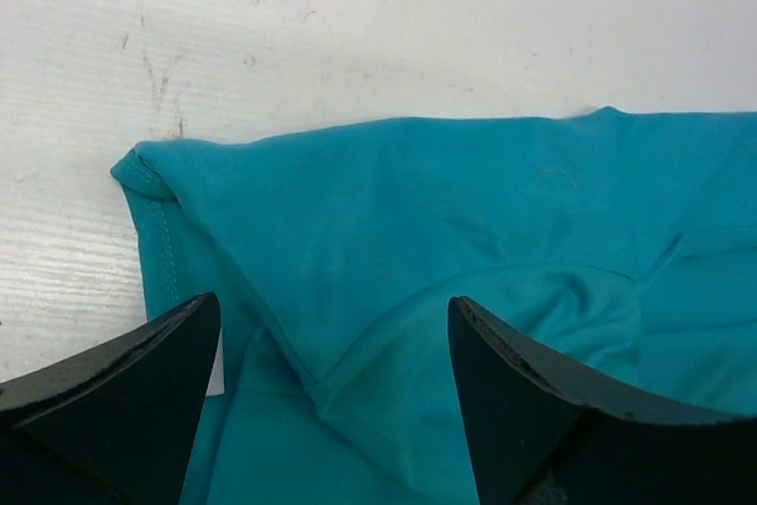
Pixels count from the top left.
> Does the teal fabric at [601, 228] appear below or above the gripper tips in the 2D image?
The teal fabric at [601, 228] appears above the gripper tips in the 2D image.
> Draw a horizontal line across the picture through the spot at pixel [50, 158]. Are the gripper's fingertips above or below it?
In the picture, the gripper's fingertips are below the spot at pixel [50, 158].
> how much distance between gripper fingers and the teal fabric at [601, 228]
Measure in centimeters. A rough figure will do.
Around 18 cm to the teal fabric at [601, 228].
